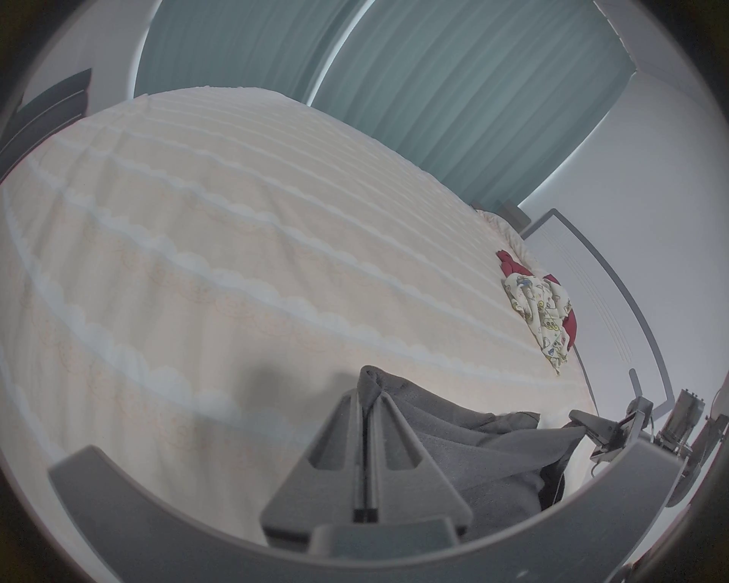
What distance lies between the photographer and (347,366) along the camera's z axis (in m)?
0.132

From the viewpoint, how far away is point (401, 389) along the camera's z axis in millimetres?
129

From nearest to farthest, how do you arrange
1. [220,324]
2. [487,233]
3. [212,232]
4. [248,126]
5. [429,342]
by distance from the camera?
[220,324] → [212,232] → [429,342] → [248,126] → [487,233]

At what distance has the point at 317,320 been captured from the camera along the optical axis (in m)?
0.141

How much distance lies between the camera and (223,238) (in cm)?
13.5

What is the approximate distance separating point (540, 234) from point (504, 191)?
1.645 feet

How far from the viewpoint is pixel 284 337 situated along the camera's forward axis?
0.395 feet

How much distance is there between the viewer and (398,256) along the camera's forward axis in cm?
25.2

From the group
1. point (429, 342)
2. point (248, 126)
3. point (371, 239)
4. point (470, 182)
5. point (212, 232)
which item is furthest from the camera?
point (470, 182)

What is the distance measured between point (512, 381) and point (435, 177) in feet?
4.847

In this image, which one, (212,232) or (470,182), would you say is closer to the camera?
(212,232)

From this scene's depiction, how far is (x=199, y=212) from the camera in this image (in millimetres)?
133

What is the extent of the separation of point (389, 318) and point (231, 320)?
0.128m

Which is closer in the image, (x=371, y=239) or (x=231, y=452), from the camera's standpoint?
(x=231, y=452)

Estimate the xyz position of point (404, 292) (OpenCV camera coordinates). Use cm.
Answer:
(4.5, 0.1, 21.4)

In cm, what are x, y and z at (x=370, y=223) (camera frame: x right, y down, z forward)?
(1.0, -9.3, 26.5)

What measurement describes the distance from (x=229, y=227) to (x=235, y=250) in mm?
28

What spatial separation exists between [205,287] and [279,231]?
8.6 centimetres

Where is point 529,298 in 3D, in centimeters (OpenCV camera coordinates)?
(42.3, 1.8, 40.9)

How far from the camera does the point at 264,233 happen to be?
15.9cm

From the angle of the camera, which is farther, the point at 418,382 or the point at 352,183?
the point at 352,183

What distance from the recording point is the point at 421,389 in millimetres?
139

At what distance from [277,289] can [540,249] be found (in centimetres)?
164.3
